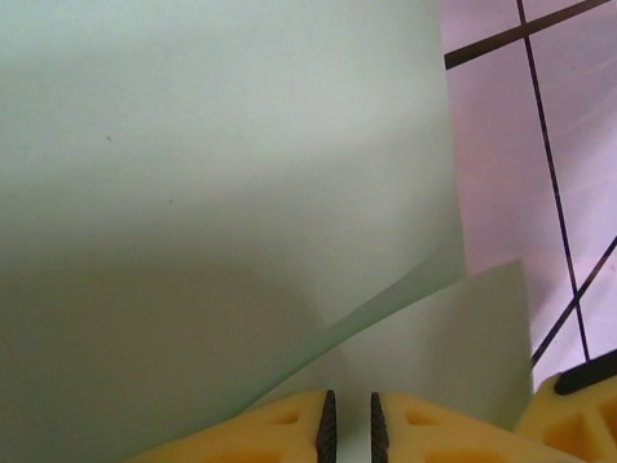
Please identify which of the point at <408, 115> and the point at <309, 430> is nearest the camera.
The point at <309, 430>
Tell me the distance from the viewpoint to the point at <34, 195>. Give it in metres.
0.069 m
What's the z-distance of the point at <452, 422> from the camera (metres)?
0.075 m
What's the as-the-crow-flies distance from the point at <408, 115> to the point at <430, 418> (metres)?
0.070 m
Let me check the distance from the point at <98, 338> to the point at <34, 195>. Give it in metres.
0.021 m
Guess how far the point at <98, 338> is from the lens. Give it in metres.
0.074 m
